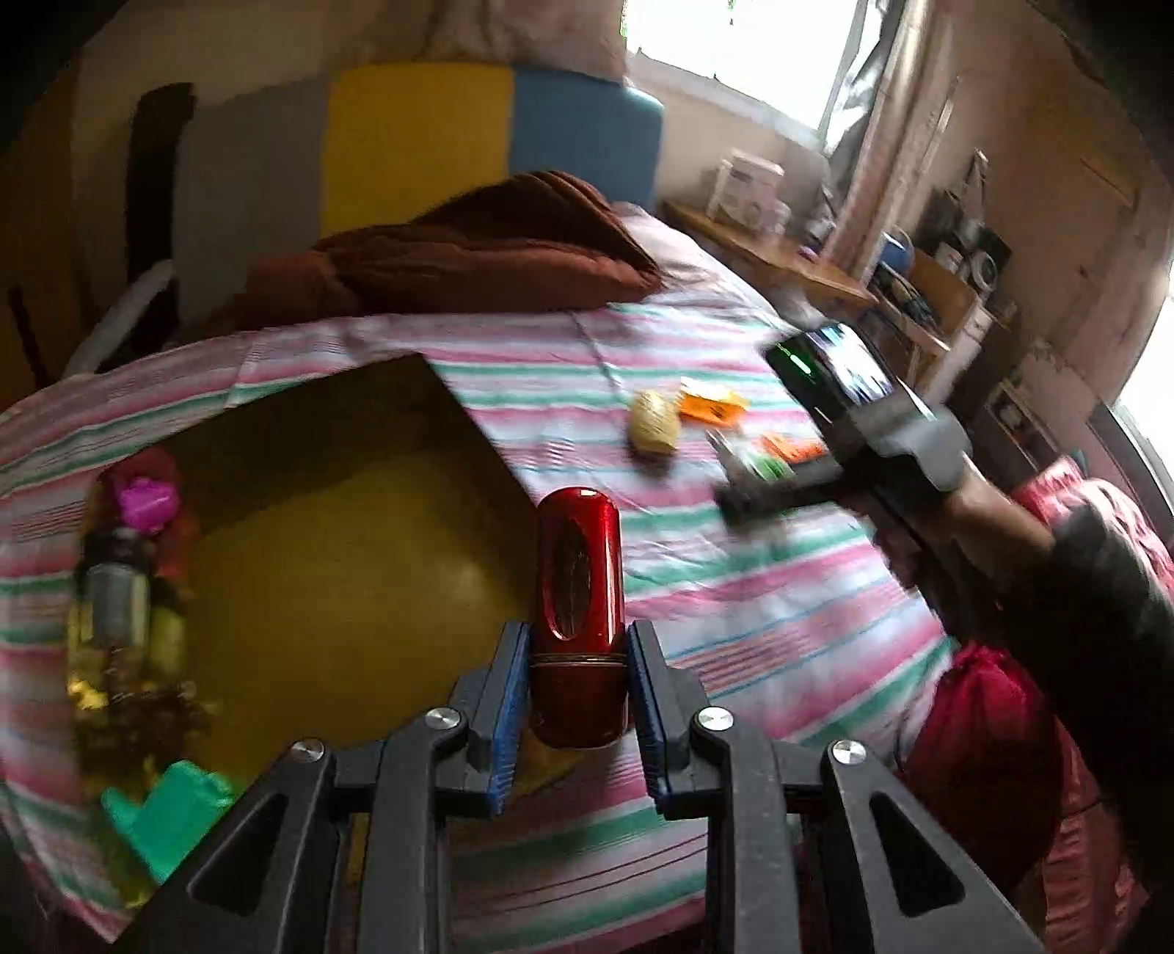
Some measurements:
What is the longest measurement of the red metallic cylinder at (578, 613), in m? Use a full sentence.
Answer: The overall length of the red metallic cylinder at (578, 613) works out to 0.071 metres.
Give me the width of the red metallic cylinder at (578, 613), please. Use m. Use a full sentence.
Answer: The breadth of the red metallic cylinder at (578, 613) is about 0.023 metres.
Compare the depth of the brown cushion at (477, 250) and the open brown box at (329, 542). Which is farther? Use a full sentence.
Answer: Of the two, the brown cushion at (477, 250) and the open brown box at (329, 542), the farther is the brown cushion.
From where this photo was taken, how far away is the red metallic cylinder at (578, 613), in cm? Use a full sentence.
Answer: Measured from the camera, the red metallic cylinder at (578, 613) is 11.5 centimetres away.
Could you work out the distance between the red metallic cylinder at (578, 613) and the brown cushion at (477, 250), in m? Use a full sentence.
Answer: The straight-line distance between the red metallic cylinder at (578, 613) and the brown cushion at (477, 250) is 0.477 metres.
